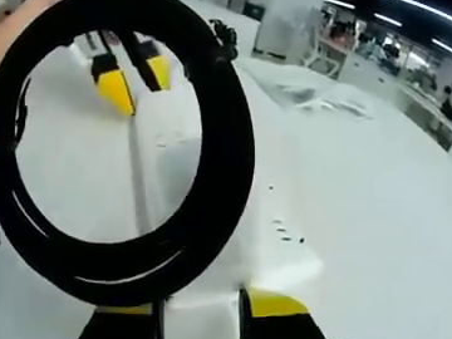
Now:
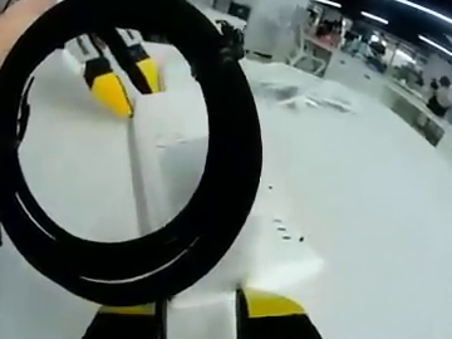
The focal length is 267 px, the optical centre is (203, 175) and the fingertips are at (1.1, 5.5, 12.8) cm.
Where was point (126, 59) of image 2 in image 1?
[137, 56]
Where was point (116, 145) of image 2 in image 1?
[118, 143]
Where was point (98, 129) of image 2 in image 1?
[102, 127]
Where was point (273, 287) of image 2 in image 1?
[277, 287]
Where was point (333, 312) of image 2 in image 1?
[336, 312]
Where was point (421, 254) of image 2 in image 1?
[429, 258]
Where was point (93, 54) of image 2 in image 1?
[101, 50]
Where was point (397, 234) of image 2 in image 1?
[406, 238]
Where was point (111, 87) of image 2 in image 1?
[115, 84]
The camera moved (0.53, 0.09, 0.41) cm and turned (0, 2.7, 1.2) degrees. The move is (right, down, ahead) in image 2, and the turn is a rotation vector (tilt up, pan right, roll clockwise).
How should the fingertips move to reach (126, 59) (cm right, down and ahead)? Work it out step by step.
Match in image 1: (137, 56)
Lens distortion: too large to triangulate
Estimated depth ≈ 26.0 cm
Right of the camera ≈ -8.3 cm
Down from the camera ≈ -12.5 cm
Offset = (right, down, depth) - fingertips = (-8.3, -12.5, 26.0) - (1.1, 5.5, 12.8) = (-9.4, -18.0, 13.2) cm
Between the fingers? no
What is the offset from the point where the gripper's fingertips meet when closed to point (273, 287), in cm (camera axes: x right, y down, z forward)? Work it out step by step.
Match in image 1: (277, 287)
Lens distortion: too large to triangulate
Estimated depth ≈ 14.1 cm
Right of the camera ≈ 4.0 cm
Down from the camera ≈ 6.5 cm
Offset = (right, down, depth) - fingertips = (4.0, 6.5, 14.1) - (1.1, 5.5, 12.8) = (2.9, 1.0, 1.3) cm
Between the fingers? maybe
